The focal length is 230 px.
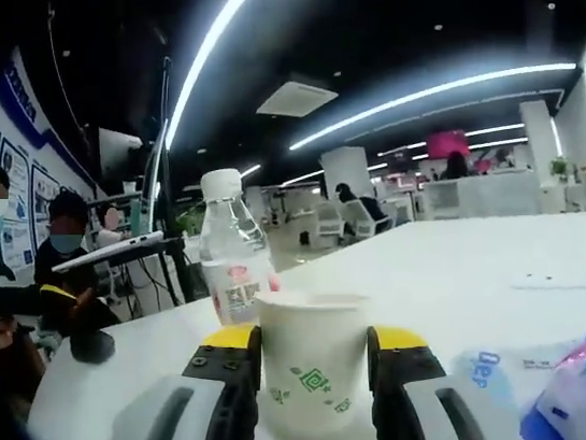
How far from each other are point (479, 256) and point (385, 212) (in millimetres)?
2797

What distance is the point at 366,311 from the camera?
0.099m

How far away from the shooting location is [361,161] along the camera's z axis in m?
4.286

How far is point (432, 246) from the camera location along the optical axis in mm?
469

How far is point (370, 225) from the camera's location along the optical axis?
2.695 m

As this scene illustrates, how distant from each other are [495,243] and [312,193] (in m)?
4.576

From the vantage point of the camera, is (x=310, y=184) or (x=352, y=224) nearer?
(x=352, y=224)

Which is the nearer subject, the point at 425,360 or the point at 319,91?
the point at 425,360

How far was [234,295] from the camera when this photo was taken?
0.151 metres

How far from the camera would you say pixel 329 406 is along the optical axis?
0.089 metres

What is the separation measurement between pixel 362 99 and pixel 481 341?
379.9 centimetres

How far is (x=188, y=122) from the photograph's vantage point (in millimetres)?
3223

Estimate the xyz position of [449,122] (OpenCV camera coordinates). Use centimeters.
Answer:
(296.1, -192.3, 329.9)

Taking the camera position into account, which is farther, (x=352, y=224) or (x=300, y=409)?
(x=352, y=224)

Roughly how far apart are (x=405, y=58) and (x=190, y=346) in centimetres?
342.2

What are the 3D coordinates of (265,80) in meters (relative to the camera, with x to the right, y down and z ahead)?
(-0.404, -1.872, 2.621)

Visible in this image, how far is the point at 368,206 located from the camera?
286.0 cm

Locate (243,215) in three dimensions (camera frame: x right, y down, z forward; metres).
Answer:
(-0.038, -0.003, 0.172)

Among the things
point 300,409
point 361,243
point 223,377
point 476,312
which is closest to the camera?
point 223,377

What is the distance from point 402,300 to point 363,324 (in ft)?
0.687

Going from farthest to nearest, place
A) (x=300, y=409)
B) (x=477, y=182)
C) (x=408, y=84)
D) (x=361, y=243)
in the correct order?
(x=408, y=84) > (x=477, y=182) > (x=361, y=243) > (x=300, y=409)

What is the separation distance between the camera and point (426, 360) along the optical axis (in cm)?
6.2

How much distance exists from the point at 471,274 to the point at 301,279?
1.059 ft
